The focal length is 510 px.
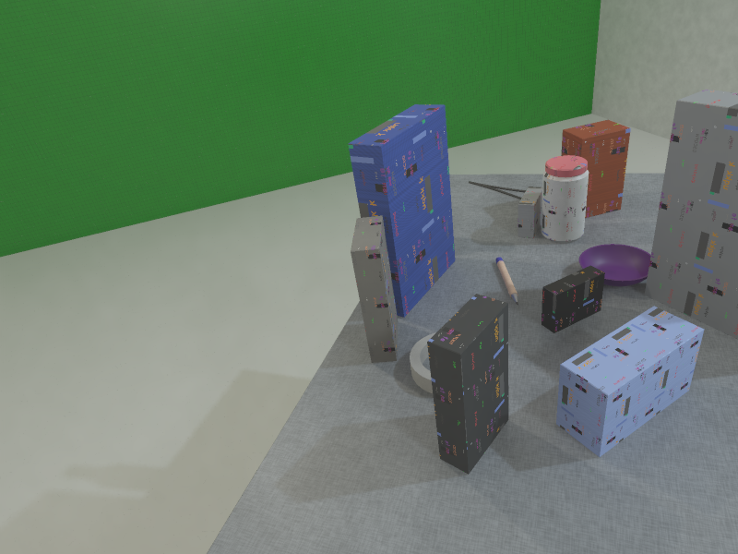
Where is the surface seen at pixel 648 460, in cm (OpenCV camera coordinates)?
(29.7, 19.4, 54.6)

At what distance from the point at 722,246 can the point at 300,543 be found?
2.006 ft

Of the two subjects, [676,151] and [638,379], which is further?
[676,151]

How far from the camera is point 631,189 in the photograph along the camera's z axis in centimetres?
107.9

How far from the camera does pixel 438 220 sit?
853 millimetres

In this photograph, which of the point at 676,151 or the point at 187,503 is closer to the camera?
the point at 676,151

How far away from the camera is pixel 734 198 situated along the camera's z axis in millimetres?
611

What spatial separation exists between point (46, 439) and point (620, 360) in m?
2.09

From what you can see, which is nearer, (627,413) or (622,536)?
(622,536)

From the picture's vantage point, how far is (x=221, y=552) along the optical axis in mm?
529

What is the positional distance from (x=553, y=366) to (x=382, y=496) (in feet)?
0.94

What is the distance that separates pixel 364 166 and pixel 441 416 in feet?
1.15

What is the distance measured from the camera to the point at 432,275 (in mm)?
873

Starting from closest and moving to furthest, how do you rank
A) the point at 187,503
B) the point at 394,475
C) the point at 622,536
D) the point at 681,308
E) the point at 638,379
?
the point at 622,536
the point at 638,379
the point at 394,475
the point at 681,308
the point at 187,503

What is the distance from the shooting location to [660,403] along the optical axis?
584mm

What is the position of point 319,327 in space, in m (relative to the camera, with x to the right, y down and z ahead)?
(-0.219, 0.223, 2.280)

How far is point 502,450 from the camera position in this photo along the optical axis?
22.98 inches

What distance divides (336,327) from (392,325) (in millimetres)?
1562

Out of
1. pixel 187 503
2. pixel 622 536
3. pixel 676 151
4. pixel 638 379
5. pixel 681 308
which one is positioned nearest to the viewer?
pixel 622 536

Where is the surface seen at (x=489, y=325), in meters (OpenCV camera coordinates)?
(0.118, 0.047, 0.505)

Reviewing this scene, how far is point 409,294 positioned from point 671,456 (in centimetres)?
40.7

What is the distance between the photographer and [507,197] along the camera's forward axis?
44.70 inches

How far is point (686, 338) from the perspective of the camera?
0.56 m
